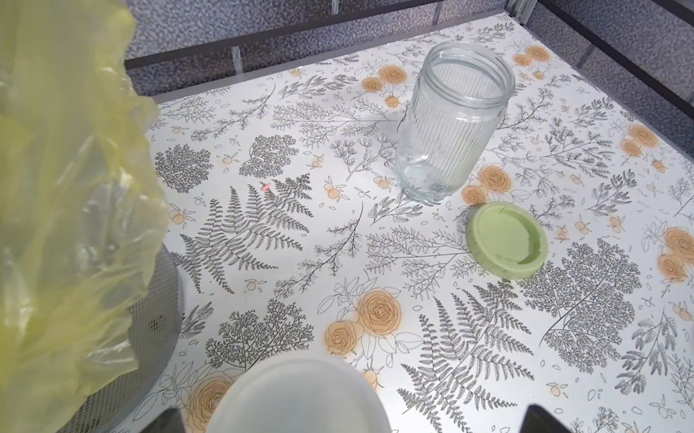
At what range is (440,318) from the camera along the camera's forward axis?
30.9cm

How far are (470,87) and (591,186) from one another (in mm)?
240

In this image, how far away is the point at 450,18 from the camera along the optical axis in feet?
2.078

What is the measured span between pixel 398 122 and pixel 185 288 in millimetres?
309

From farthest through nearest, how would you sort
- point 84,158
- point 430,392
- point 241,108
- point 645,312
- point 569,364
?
1. point 241,108
2. point 645,312
3. point 569,364
4. point 430,392
5. point 84,158

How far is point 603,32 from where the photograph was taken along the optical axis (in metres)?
0.587

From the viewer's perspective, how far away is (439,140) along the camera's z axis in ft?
0.971

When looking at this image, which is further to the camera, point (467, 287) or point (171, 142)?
point (171, 142)

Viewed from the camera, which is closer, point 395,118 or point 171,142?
point 171,142

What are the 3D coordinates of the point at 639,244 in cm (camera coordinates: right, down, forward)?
(32.7, 2.9, 37.9)

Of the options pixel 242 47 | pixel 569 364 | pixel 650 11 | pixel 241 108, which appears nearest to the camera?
pixel 569 364

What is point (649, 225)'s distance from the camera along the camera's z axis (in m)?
0.396

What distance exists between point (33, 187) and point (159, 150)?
0.323m

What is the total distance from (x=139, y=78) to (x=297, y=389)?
0.452m

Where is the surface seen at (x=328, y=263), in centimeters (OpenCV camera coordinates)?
(-1.7, 4.2, 32.6)

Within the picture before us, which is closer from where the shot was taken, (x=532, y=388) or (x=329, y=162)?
(x=532, y=388)

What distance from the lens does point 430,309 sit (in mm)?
312

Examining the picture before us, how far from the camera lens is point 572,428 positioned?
0.885ft

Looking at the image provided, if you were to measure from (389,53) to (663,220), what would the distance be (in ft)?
1.336

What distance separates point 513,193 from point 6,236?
423 mm

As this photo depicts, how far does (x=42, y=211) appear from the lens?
0.277ft

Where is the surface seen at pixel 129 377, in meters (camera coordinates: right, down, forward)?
(-0.155, 0.108, 0.241)

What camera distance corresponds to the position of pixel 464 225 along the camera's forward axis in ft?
1.210
